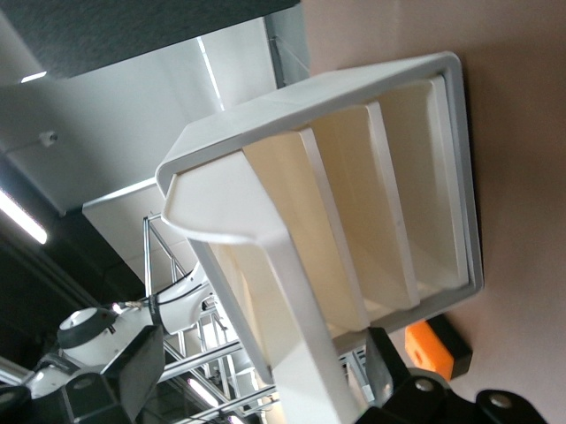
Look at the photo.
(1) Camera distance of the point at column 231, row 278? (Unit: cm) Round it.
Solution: It's roughly 33 cm from the lens.
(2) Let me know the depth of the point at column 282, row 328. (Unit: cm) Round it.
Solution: That's 34 cm.
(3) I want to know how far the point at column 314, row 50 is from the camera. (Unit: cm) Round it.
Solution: The point at column 314, row 50 sits about 69 cm away.
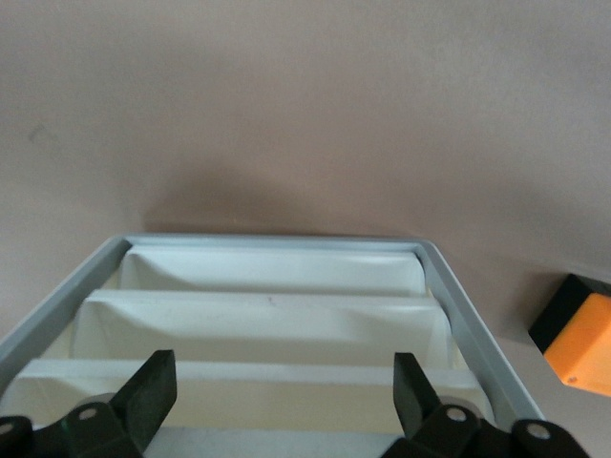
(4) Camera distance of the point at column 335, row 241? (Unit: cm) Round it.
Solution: It's roughly 32 cm from the lens.
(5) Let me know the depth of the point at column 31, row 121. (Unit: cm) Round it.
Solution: That's 30 cm.
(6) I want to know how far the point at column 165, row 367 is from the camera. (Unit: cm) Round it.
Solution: The point at column 165, row 367 sits about 14 cm away.
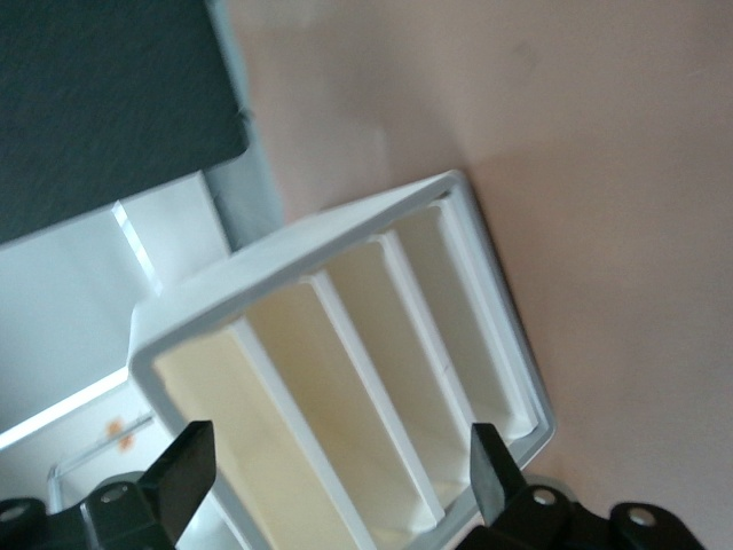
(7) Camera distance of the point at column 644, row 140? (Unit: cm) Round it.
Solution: It's roughly 26 cm from the lens.
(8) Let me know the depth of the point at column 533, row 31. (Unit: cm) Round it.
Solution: That's 28 cm.
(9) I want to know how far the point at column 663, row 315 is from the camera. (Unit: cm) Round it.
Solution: The point at column 663, row 315 sits about 30 cm away.
